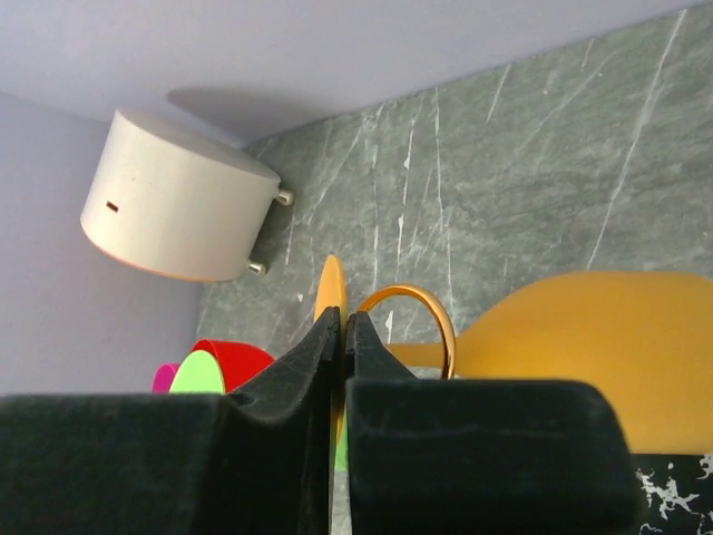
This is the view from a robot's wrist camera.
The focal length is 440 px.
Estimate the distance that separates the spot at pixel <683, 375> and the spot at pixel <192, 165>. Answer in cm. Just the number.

53

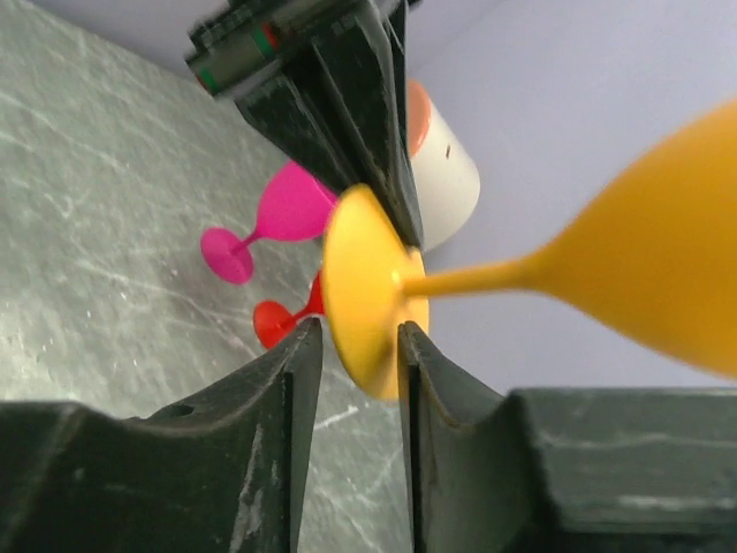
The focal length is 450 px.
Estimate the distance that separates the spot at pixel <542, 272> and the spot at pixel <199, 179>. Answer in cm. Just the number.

51

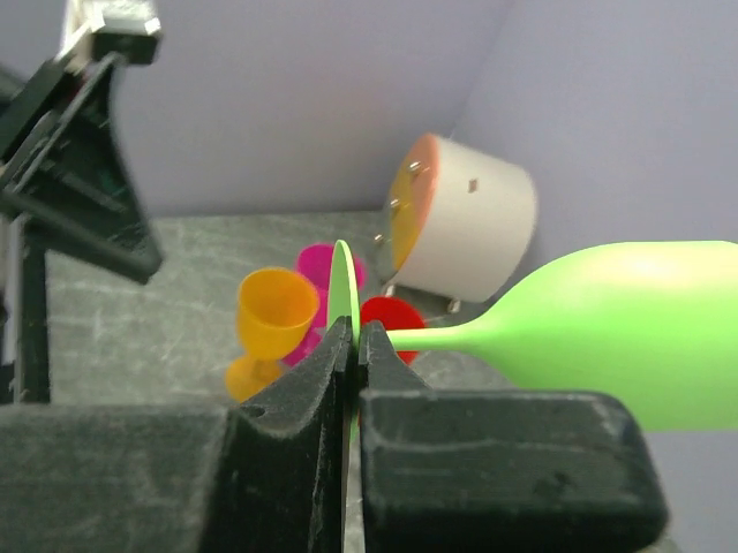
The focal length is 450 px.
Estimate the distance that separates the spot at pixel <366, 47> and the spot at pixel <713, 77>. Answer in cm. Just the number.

47

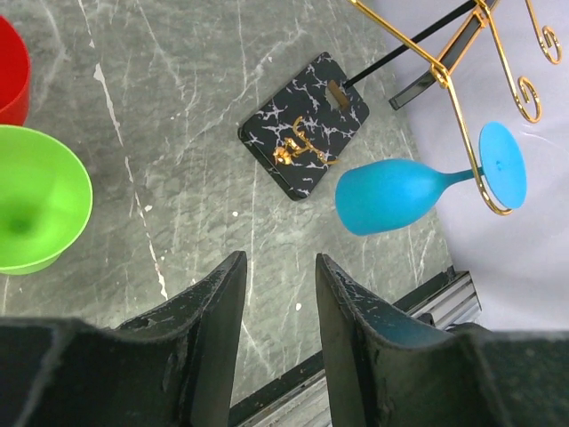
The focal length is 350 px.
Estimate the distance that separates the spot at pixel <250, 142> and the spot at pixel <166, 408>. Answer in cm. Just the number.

45

